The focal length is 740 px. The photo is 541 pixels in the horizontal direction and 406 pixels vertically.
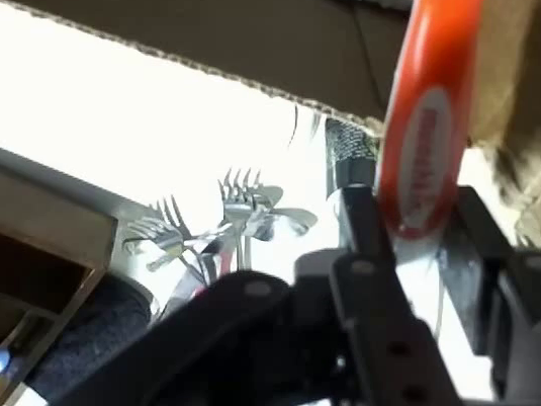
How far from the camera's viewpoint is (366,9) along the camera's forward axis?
0.277 meters

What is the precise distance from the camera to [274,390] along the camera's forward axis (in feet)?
0.407

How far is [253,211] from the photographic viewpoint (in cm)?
56.5

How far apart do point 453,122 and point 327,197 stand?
409 millimetres

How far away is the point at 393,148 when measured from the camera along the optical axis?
150mm

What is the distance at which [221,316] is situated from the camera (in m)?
0.115

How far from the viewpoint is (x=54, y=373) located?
0.641 metres

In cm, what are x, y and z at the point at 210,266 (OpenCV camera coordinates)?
(-4.8, 5.1, 60.6)

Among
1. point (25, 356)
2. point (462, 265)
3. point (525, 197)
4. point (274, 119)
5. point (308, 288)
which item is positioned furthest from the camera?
point (25, 356)

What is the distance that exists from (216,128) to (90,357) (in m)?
0.257

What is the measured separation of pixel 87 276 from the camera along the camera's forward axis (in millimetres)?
529

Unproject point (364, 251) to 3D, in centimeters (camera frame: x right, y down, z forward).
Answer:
(1.7, 0.9, 13.6)

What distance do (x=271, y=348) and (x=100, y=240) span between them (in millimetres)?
433

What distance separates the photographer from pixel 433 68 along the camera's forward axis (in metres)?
0.142

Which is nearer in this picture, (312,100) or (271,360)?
(271,360)

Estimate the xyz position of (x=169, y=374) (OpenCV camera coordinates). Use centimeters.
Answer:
(-1.4, 2.3, 10.2)

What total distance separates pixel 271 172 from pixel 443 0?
401mm

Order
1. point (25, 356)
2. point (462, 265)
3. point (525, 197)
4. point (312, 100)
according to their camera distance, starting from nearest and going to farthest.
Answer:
point (462, 265) → point (525, 197) → point (312, 100) → point (25, 356)

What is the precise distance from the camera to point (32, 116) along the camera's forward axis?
0.497m

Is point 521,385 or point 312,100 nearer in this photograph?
point 521,385

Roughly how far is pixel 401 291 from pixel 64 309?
46.3cm

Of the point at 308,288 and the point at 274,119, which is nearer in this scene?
the point at 308,288
